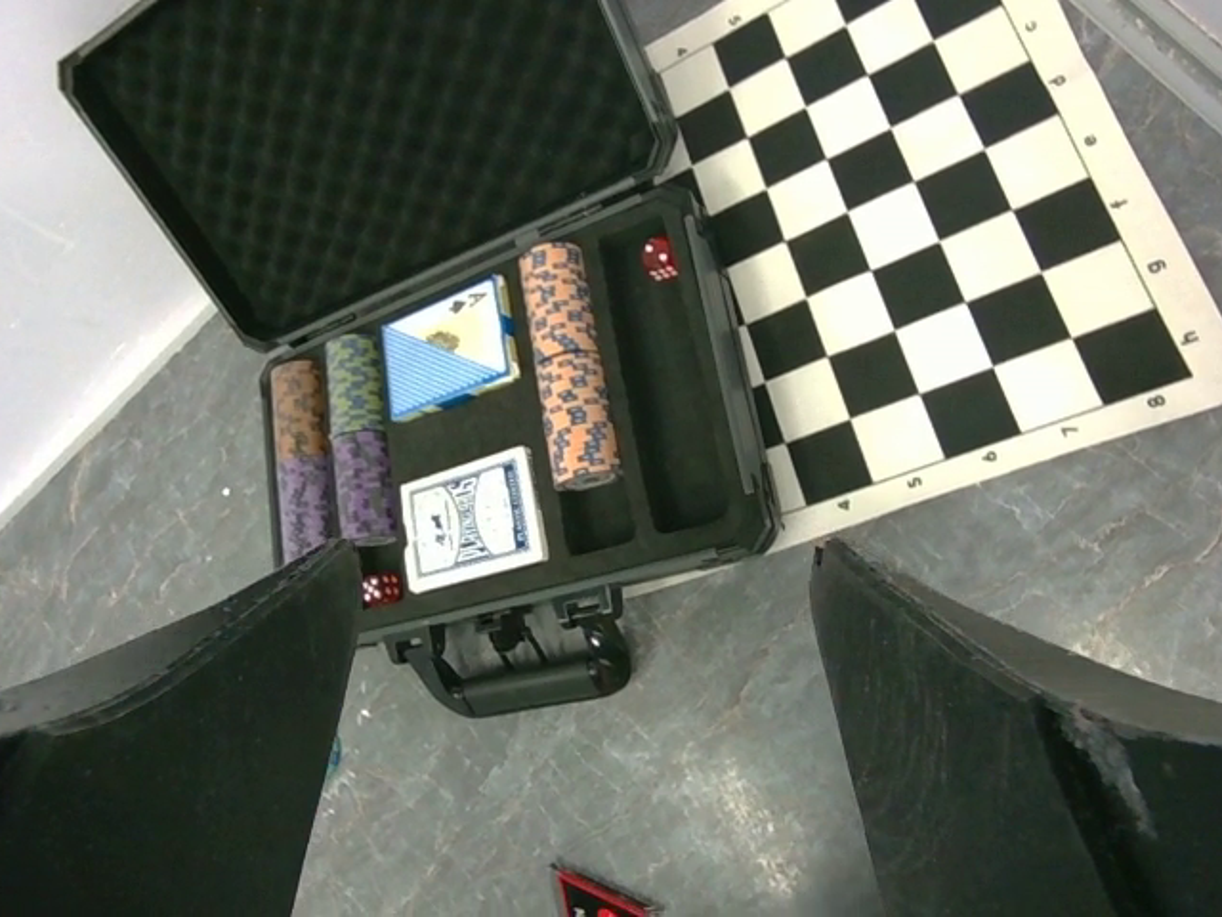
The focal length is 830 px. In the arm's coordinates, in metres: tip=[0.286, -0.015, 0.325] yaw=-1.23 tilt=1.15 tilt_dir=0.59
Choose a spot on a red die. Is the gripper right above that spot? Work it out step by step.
Red die: pixel (655, 253)
Going straight down, the gripper lands at: (881, 600)
Error right in the image ≈ -0.100 m
Error up in the image ≈ 0.191 m
Image right, in the arm's axes = (cos(yaw), sin(yaw)) = (cos(-1.23), sin(-1.23)) = (0.334, -0.942)
Image up, in the arm's axes = (-sin(yaw), cos(yaw)) = (0.942, 0.334)
Move = error right × image right + error up × image up = -0.100 × (0.334, -0.942) + 0.191 × (0.942, 0.334) = (0.147, 0.158) m
Goal = tip + move = (0.286, -0.015) + (0.147, 0.158) = (0.433, 0.143) m
Length of the move = √(0.147² + 0.158²) = 0.216 m
Lined up (within 0.02 m)? 0.216 ≥ 0.02, so no
